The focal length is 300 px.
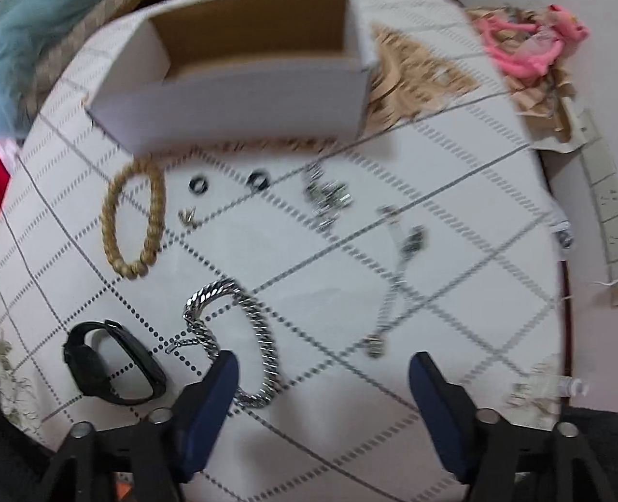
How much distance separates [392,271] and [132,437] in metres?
0.158

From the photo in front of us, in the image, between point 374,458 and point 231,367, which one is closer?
point 231,367

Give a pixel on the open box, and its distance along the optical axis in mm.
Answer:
[239, 81], 144 mm

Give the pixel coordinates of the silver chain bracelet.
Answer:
(234, 337)

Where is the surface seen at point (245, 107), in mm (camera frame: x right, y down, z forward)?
(-40, -90, 167)

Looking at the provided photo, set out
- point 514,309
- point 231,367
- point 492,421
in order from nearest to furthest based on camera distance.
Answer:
point 492,421
point 231,367
point 514,309

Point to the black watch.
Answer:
[116, 366]

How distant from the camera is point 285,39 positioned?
22.1 centimetres

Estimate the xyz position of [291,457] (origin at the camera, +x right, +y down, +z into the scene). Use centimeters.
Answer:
(-1.2, 12.3, 14.7)

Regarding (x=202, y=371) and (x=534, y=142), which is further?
(x=534, y=142)

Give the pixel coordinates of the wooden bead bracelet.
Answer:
(133, 221)

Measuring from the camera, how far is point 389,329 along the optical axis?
166 millimetres

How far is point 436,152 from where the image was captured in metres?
0.198

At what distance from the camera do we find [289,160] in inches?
7.81

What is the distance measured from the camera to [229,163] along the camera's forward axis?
0.200m

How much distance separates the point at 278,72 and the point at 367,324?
151 millimetres

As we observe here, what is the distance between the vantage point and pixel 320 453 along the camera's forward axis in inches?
5.80

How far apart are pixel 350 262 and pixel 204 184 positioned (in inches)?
4.42

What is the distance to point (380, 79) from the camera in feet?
0.720

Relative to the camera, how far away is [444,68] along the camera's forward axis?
22.6 centimetres
